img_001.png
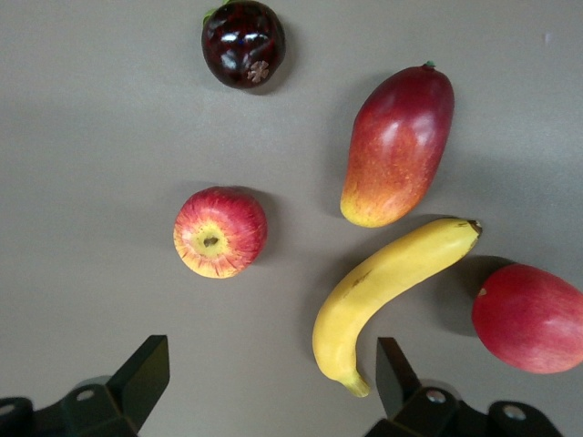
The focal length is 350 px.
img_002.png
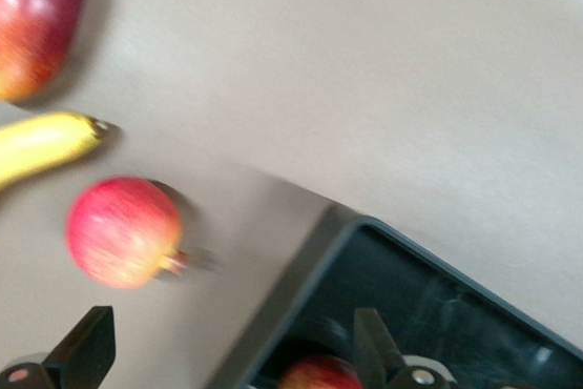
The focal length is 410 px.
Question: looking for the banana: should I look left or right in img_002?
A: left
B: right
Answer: A

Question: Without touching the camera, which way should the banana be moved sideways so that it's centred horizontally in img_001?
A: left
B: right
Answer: A

